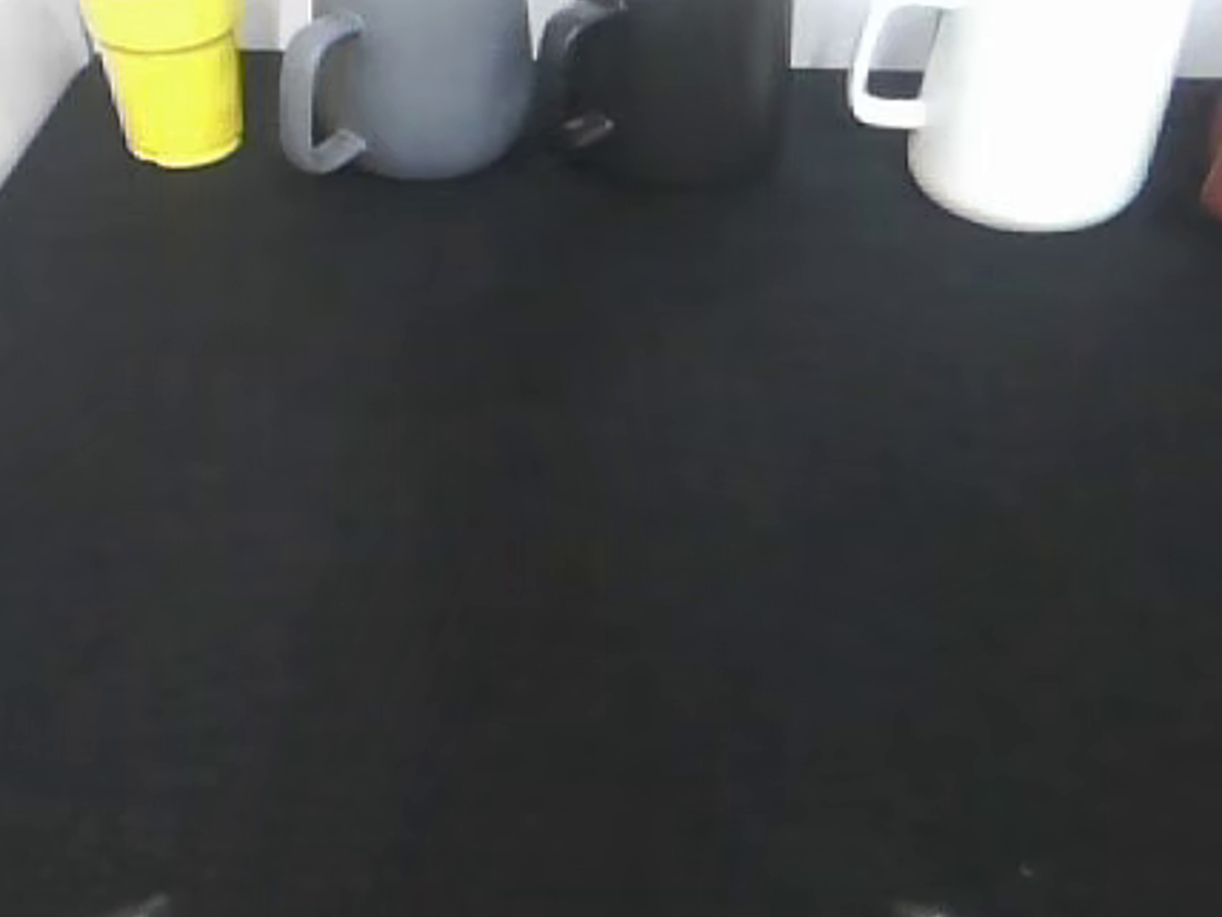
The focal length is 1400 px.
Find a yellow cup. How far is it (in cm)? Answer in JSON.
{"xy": [167, 72], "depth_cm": 53.6}
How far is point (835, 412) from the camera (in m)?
0.443
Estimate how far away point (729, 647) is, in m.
0.374
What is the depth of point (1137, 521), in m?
0.406
